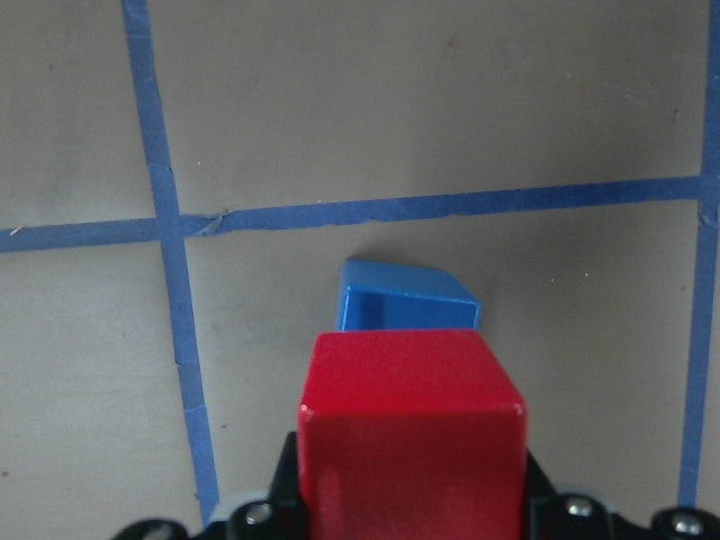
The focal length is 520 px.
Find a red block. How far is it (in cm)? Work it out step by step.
Location: (411, 426)
Opposite edges: (298, 434), (524, 434)
Apparent size = 524 − 298 = 226 px
Real size ≈ 5.3 cm
Depth = focal length × real size / apparent size = 520 × 5.3 / 226 = 12.2 cm
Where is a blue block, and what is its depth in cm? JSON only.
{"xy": [384, 297], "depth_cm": 18.4}
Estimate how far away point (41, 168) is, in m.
0.216
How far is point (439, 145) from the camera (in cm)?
22.1
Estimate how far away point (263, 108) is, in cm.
21.5
